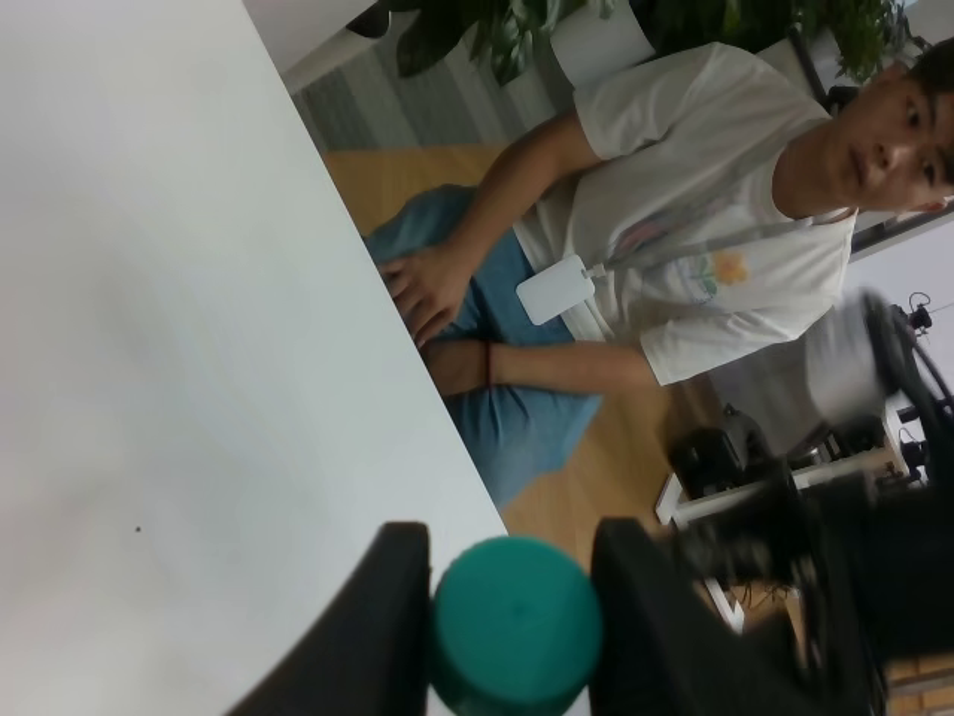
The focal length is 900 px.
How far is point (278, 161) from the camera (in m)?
0.608
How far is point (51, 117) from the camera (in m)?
0.458
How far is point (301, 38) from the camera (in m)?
1.119
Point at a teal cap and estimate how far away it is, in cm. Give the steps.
Position in the image: (515, 619)
Edge pixels: (431, 626), (601, 626)
Apparent size = 601 - 431 = 170 px
Actual size ≈ 2.0 cm
Depth = focal length * actual size / apparent size = 900 * 2.0 / 170 = 10.6 cm
